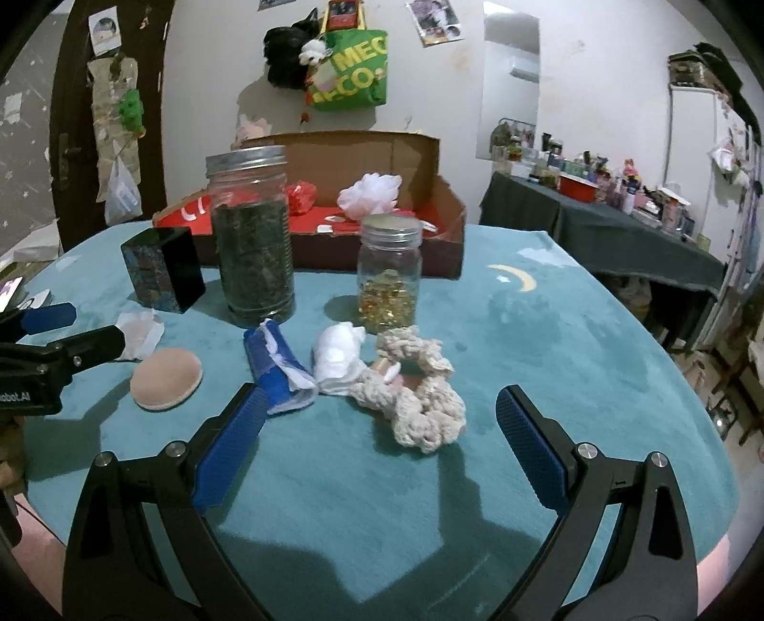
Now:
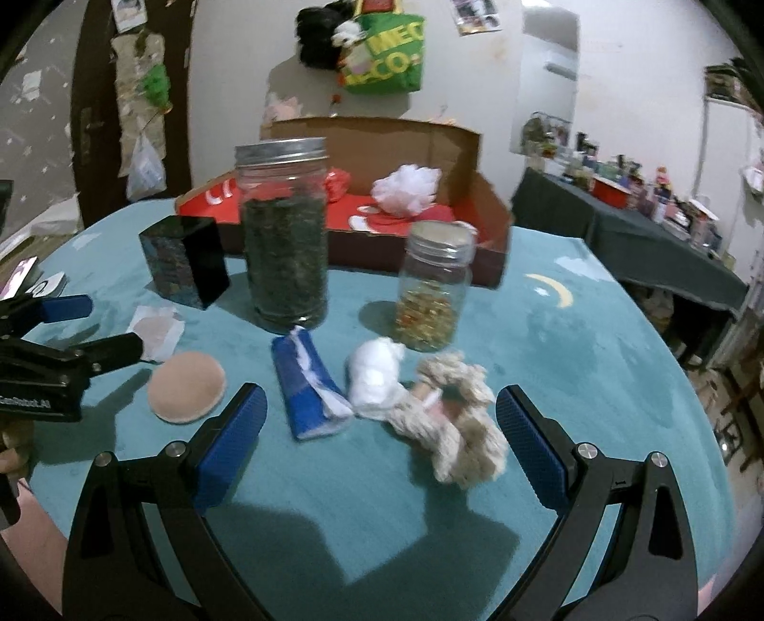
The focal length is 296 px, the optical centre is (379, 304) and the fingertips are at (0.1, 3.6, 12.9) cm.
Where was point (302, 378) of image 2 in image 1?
[270, 360]
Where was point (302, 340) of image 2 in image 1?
[270, 329]
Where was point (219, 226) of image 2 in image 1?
[194, 238]
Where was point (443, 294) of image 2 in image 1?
[399, 282]
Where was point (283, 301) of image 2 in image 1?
[253, 296]
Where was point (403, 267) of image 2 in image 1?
[360, 259]
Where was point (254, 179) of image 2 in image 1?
[223, 185]
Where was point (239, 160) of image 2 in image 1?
[210, 169]
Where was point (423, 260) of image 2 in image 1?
[376, 247]
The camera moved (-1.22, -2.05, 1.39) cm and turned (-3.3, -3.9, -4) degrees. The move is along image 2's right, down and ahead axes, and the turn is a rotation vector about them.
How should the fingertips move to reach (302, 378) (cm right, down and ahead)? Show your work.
In image 1: (270, 360)
Lens distortion: small
Corrected for the turn = (270, 360) rotated by (3.3, 3.9, 4) degrees = (290, 335)
Disparity in y = 335 − 378 = -43 px
Pixels from centre = 335 − 304 = 31 px
Depth = (focal length × move down − pixels from centre × move ahead) ÷ disparity = (296 × (-2.05) − 31 × 1.39) ÷ (-43) = (-606.8 − 43.09) ÷ (-43) = -649.89 ÷ (-43) = 15.1 cm
Right of the camera ≈ -4.1 cm
Down from the camera ≈ 4.0 cm
Offset = (right, down, depth) − fingertips = (-4.1, 4.0, 15.1) − (0.1, 3.6, 12.9) = (-4.2, 0.4, 2.2) cm
Would the fingertips close on that exact spot? no
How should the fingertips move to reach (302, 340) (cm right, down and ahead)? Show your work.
In image 1: (270, 329)
Lens distortion: small
Corrected for the turn = (270, 329) rotated by (3.3, 3.9, 4) degrees = (292, 305)
Disparity in y = 305 − 340 = -35 px
Pixels from centre = 305 − 304 = 1 px
Depth = (focal length × move down − pixels from centre × move ahead) ÷ disparity = (296 × (-2.05) − 1 × 1.39) ÷ (-35) = (-606.8 − 1.39) ÷ (-35) = -608.19 ÷ (-35) = 17.4 cm
Right of the camera ≈ -4.7 cm
Down from the camera ≈ 2.2 cm
Offset = (right, down, depth) − fingertips = (-4.7, 2.2, 17.4) − (0.1, 3.6, 12.9) = (-4.8, -1.4, 4.5) cm
Would the fingertips close on that exact spot? no
